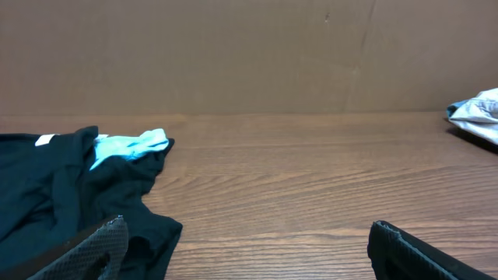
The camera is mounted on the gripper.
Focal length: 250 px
whats the distance gripper tips -> the black cloth at (59,197)
Round it.
11 inches, roughly.
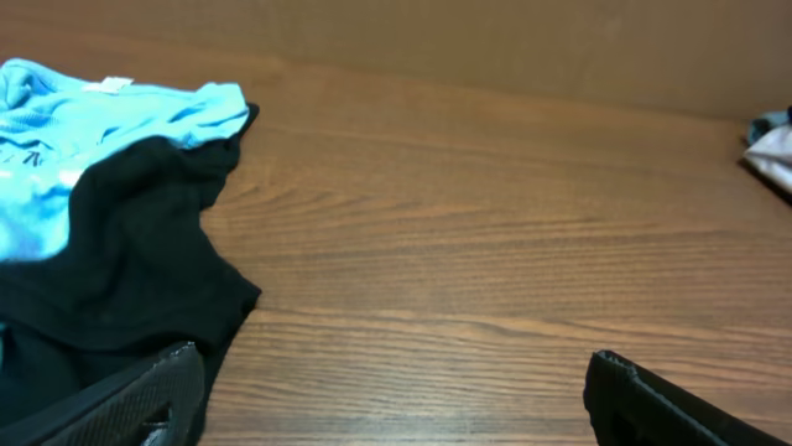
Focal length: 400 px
whats the distance gripper tips -> the black fabric at (139,290)
Round it.
9 inches, roughly.
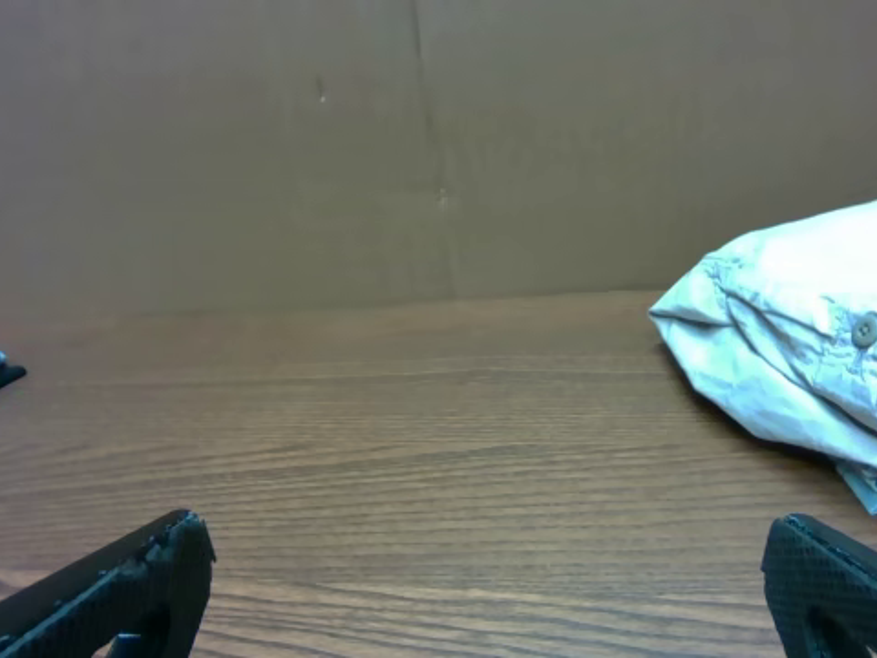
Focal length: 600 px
whats the distance gripper tips -> the shirt at (866,328)
Round it.
11 inches, roughly.
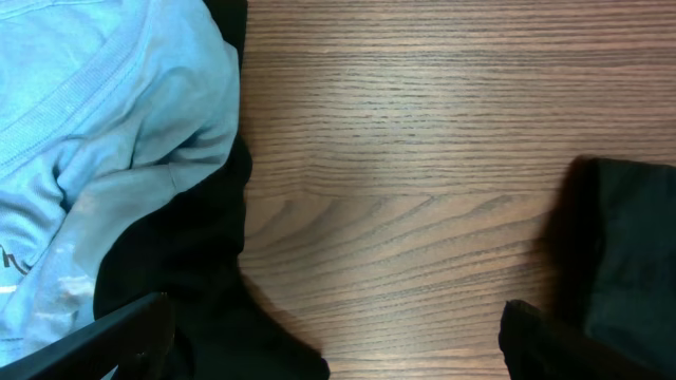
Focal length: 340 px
whats the distance gripper tips -> the black cloth at (172,254)
Round it.
6 inches, roughly.
